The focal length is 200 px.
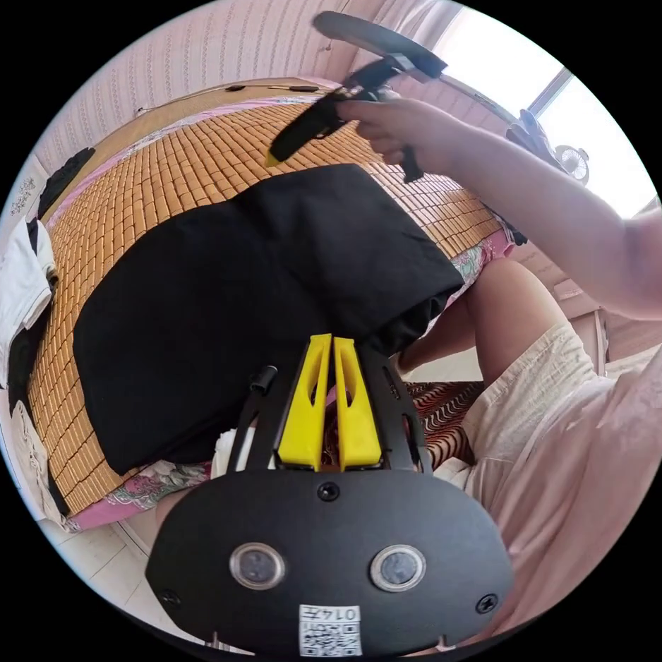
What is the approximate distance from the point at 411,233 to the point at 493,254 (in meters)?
0.313

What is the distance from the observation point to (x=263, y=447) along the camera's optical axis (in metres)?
0.060

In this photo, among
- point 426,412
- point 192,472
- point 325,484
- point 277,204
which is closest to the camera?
point 325,484

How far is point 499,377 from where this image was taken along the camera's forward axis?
21.4 centimetres

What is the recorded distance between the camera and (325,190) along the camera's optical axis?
272 mm

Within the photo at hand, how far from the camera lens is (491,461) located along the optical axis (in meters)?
0.149

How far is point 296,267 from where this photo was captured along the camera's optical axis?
9.02 inches

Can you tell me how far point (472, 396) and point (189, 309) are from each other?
45.0cm

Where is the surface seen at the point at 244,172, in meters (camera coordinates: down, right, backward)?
(-0.291, -0.161, -0.278)

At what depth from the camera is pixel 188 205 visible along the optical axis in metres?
0.237

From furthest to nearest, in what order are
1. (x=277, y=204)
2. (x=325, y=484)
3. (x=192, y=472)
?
(x=277, y=204)
(x=192, y=472)
(x=325, y=484)

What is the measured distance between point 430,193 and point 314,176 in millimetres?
274

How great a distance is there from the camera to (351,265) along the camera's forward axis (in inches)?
9.55

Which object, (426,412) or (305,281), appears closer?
(305,281)

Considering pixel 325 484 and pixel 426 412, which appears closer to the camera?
pixel 325 484

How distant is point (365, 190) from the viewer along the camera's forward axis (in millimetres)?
292

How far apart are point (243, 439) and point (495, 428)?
0.913 ft

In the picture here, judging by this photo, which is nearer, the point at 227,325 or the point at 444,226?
the point at 227,325

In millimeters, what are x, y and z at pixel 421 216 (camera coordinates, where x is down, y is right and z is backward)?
(-221, 172, -321)

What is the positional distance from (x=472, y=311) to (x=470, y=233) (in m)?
0.181

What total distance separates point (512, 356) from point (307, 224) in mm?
358

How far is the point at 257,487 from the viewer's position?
0.145ft

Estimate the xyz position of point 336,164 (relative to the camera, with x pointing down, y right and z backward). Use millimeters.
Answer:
(-340, 9, -322)
